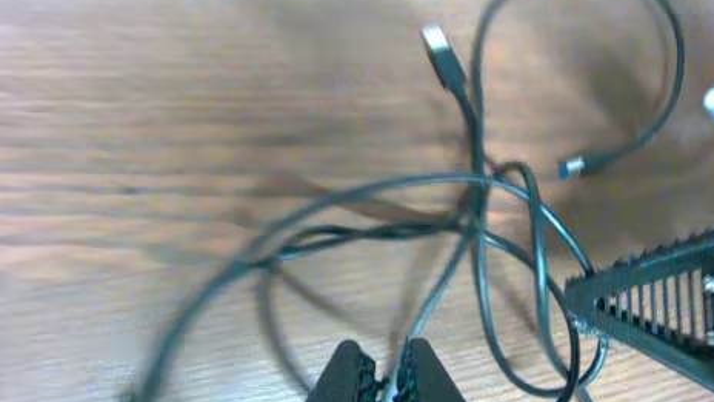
[INFO] depth reading for the dark plug seen at (439, 46) (m): 0.306
[INFO] range pixel (542, 211) to pixel (442, 204) (m): 0.058
[INFO] estimated depth of pixel (442, 204) (m): 0.285
